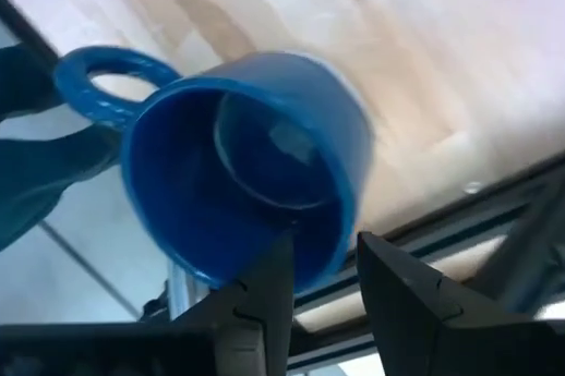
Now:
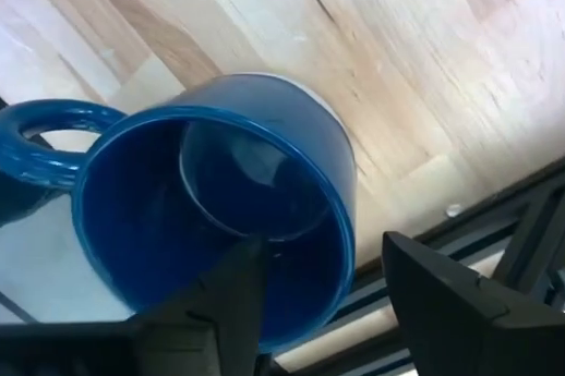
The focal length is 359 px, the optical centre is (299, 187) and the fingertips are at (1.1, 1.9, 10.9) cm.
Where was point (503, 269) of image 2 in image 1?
[502, 251]
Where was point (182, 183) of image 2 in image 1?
[216, 150]
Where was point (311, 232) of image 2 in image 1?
[324, 206]
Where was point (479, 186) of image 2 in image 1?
[499, 165]
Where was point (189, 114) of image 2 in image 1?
[221, 87]
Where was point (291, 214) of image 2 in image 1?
[310, 187]
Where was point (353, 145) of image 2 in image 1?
[373, 119]
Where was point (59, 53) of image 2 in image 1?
[117, 29]
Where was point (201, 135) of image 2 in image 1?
[235, 105]
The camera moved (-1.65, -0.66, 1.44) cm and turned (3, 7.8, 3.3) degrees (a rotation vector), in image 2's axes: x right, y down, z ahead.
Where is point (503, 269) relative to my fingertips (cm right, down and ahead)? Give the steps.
Match in image 1: (502, 251)
Lens distortion: small
Corrected for the turn = (502, 251) rotated by (-3, -7.8, -3.3) degrees = (447, 256)
Disparity in x = 447 - 503 = -56 px
Pixels from centre = 447 - 299 = 148 px
Depth = (focal length * move right - pixels from centre * move ahead) / disparity = (359 * (-1.65) - 148 * 1.44) / (-56) = (-592.35 - 213.12) / (-56) = -805.47 / (-56) = 14.4 cm
Right of the camera ≈ 8.3 cm
Down from the camera ≈ 3.4 cm
From the fingertips = (right, down, depth) - fingertips = (8.3, 3.4, 14.4) - (1.1, 1.9, 10.9) = (7.2, 1.5, 3.5) cm
Between the fingers? no
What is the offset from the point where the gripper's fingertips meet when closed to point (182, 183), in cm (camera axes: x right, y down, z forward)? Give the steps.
Match in image 1: (216, 150)
Lens distortion: small
Corrected for the turn = (216, 150) rotated by (-3, -7.8, -3.3) degrees = (161, 174)
Disparity in x = 161 - 182 = -21 px
Pixels from centre = 161 - 299 = -138 px
Depth = (focal length * move right - pixels from centre * move ahead) / disparity = (359 * (-1.65) - (-138) * 1.44) / (-21) = (-592.35 - (-198.72)) / (-21) = -393.63 / (-21) = 18.7 cm
Right of the camera = (x - centre x) * depth / focal length = (182 - 299) * 18.7 / 359 = -6.1 cm
Down from the camera = (y - centre y) * depth / focal length = (183 - 187) * 18.7 / 359 = -0.2 cm
From the fingertips = (right, down, depth) - fingertips = (-6.1, -0.2, 18.7) - (1.1, 1.9, 10.9) = (-7.2, -2.1, 7.8) cm
Between the fingers? no
